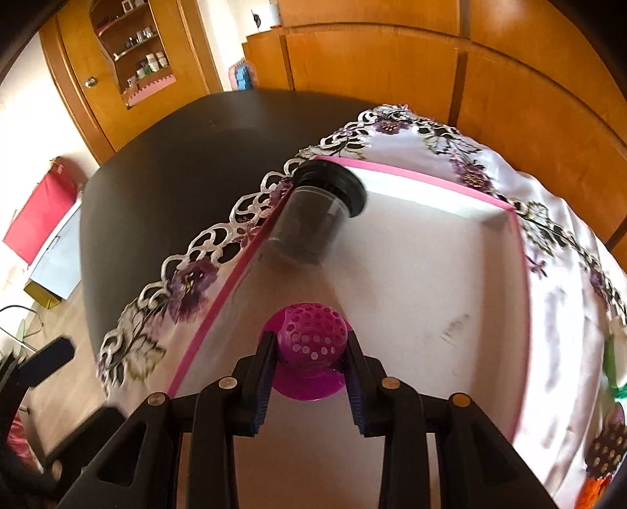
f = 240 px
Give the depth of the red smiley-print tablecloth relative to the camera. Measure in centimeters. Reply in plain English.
No red smiley-print tablecloth in view, so I can't say.
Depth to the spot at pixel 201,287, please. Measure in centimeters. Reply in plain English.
Seen from the camera, the spot at pixel 201,287 lies at a depth of 18.3cm.
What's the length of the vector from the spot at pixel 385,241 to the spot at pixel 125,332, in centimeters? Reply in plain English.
In the real scene, the spot at pixel 385,241 and the spot at pixel 125,332 are separated by 23.8cm, point to point.
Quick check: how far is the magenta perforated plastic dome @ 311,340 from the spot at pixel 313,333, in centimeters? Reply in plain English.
The actual distance between the magenta perforated plastic dome @ 311,340 and the spot at pixel 313,333 is close to 0.3cm.
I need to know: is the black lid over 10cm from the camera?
Yep.
